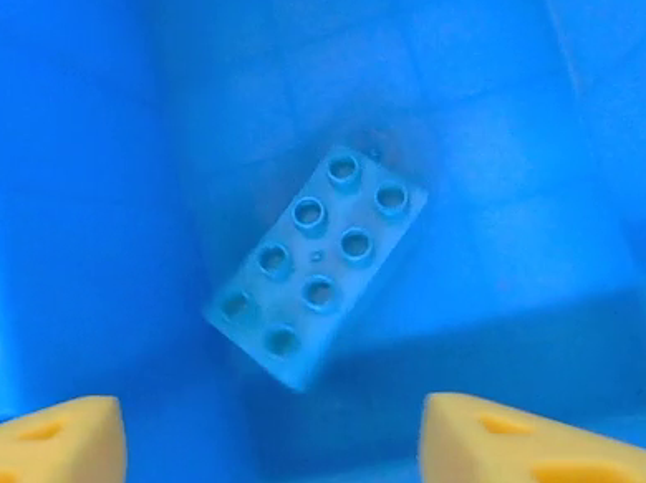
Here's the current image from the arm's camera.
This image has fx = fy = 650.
Operator: Which side of the fingers is the light blue brick on, and how far over (inches)? Just the number. Count right as positive.
Robot: +0.6
Operator: In gripper-forward terms, how far away is the light blue brick from the tips (inches)? Just the number.
Robot: 3.5
